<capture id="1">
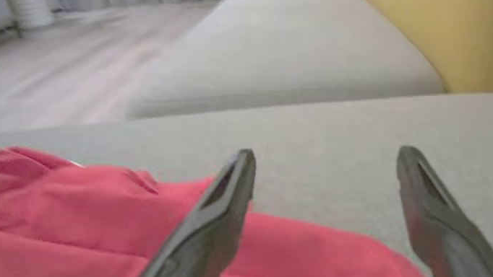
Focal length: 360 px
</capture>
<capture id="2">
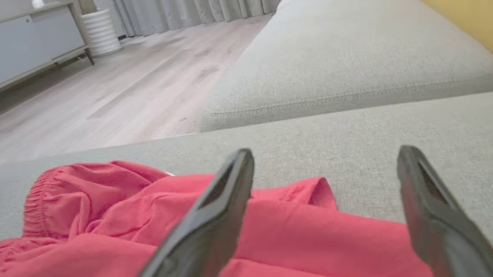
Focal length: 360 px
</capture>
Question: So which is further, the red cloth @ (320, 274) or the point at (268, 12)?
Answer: The point at (268, 12)

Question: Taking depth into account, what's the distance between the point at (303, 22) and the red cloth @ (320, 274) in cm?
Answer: 86.1 cm

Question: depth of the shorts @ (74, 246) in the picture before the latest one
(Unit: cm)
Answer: 20.8 cm

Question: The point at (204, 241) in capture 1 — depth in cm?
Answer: 7.8 cm

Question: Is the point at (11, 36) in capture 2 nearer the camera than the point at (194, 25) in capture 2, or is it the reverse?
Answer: The point at (11, 36) in capture 2

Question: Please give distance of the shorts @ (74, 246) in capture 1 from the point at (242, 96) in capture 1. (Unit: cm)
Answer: 41.2 cm

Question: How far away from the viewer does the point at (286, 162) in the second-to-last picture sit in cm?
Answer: 31.3 cm

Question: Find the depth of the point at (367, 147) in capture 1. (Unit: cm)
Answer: 31.4 cm

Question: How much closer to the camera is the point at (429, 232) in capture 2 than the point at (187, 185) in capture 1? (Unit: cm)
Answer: 19.6 cm

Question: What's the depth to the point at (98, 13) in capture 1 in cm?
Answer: 343.4 cm

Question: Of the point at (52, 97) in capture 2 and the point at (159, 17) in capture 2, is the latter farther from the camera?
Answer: Yes

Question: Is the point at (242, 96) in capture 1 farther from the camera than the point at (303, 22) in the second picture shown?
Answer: No

